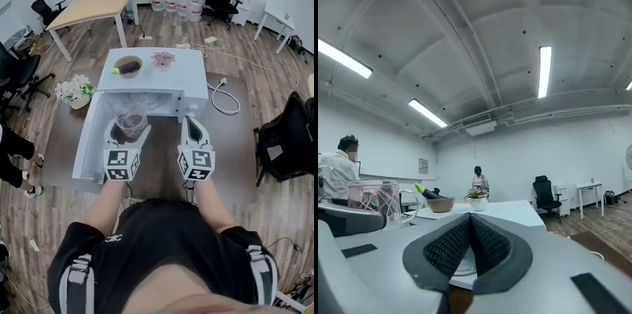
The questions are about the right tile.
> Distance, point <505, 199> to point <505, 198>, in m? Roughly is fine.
0.03
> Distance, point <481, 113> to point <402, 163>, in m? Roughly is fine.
2.91
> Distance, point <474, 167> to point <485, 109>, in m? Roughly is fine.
2.09
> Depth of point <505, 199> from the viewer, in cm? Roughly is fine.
317
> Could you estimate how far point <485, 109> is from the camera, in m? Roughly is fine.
3.52
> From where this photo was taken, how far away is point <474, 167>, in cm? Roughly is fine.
379
